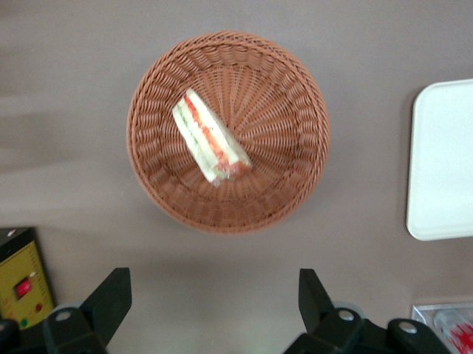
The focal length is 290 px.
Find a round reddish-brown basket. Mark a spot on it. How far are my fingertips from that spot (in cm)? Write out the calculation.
Where the fingertips would meet: at (217, 272), depth ≈ 16.3 cm
Round reddish-brown basket: at (295, 199), depth ≈ 43.9 cm
Ahead = object depth - fingertip depth = 43.9 - 16.3 = 27.6 cm
Right of the fingertips ≈ 10.0 cm
Down from the fingertips ≈ -2.4 cm
Distance = √(ahead² + right² + down²) = √(27.6² + 10.0² + (-2.4)²) = 29.5 cm
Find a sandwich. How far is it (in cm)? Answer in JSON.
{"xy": [209, 138], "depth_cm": 36.8}
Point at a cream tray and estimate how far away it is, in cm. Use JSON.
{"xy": [443, 161], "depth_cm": 47.4}
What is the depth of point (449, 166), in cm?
47.6
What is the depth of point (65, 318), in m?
0.102
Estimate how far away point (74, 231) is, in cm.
51.8
